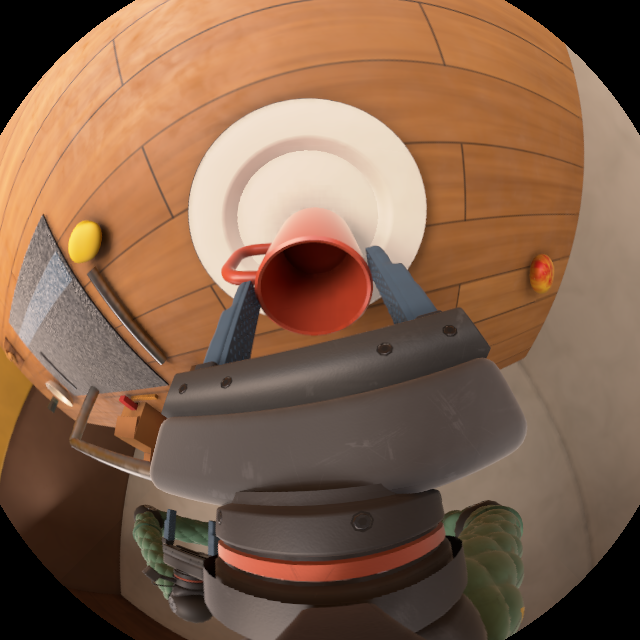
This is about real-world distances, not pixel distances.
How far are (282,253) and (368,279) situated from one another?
112 mm

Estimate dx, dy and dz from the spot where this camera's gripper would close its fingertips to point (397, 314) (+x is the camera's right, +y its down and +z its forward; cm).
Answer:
(4.2, 2.8, -5.2)

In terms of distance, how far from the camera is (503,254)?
0.277 m

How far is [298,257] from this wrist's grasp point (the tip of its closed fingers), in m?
0.084

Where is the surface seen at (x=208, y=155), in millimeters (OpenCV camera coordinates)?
(-114, -168, 163)

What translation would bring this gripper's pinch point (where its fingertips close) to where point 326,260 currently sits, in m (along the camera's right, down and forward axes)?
(0.013, -0.032, 0.078)

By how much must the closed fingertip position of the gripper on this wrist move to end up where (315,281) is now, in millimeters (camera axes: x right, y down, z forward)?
(2, -9, 76)

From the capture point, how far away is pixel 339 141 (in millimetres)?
172

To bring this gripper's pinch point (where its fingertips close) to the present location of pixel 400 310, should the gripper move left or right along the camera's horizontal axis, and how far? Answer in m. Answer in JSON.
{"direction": "right", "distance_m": 0.041}

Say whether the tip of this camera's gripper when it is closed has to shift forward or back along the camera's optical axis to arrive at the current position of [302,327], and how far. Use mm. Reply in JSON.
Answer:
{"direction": "forward", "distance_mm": 24}

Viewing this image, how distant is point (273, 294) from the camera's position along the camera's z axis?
0.566 ft

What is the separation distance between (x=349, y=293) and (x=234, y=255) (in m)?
0.103

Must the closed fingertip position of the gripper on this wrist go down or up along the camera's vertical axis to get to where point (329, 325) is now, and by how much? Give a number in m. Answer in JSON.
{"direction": "down", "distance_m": 0.035}

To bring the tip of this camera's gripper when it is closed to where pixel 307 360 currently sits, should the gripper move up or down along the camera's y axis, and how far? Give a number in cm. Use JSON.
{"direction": "down", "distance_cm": 4.2}

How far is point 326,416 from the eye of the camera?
49mm

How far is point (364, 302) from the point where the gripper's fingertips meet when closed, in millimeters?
42

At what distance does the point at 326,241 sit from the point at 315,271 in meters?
0.113

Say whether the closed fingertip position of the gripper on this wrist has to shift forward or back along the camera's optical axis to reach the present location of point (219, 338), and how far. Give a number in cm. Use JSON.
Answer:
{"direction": "back", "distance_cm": 4.4}

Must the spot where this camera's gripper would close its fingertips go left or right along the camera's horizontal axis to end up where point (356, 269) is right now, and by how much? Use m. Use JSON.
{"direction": "right", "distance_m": 0.037}

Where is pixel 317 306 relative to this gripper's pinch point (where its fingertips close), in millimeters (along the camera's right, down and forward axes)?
(4, 19, 45)
